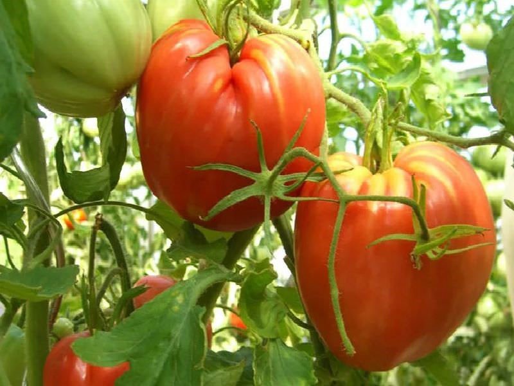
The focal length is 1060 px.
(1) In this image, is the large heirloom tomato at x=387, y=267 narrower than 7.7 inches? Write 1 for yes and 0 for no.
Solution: 1
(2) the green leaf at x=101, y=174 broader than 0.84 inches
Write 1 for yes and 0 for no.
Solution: 1
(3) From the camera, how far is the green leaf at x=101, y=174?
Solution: Approximately 21.2 inches.
